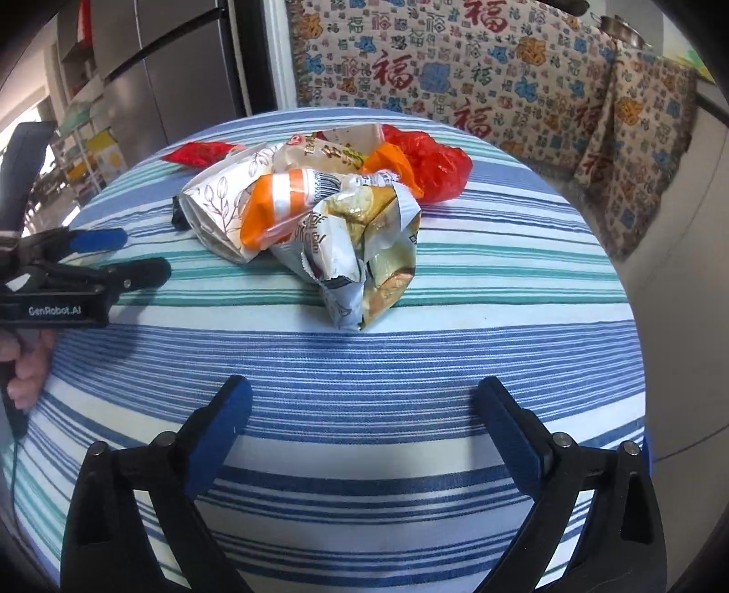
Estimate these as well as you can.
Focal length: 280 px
What's the range from the camera to the surface at (353, 499)? Reply in plain English.
That's 3 inches.

Estimate how far from the lens the surface at (563, 391) is. Reply in plain English.
Its depth is about 4 inches.

From this vantage point, how far off is the surface at (278, 158)? Reply in plain English.
Around 6 inches.

Is the surface at (267, 236) nearer the camera than the surface at (512, 270), or is it the reverse? Reply in plain English.
The surface at (267, 236) is nearer.

Less than 3 inches between the lens and the surface at (223, 313)?
nope

Distance of the surface at (267, 236) relative to the surface at (223, 313)? Reply in plain English.
Somewhere around 2 inches.

What depth would a depth sensor at the camera report for the surface at (290, 155)? Reply in plain English.
6 inches from the camera.

If I drew a straight line from the surface at (290, 155) to the surface at (353, 499), how long would it be? Reply in plain English.
Approximately 7 inches.

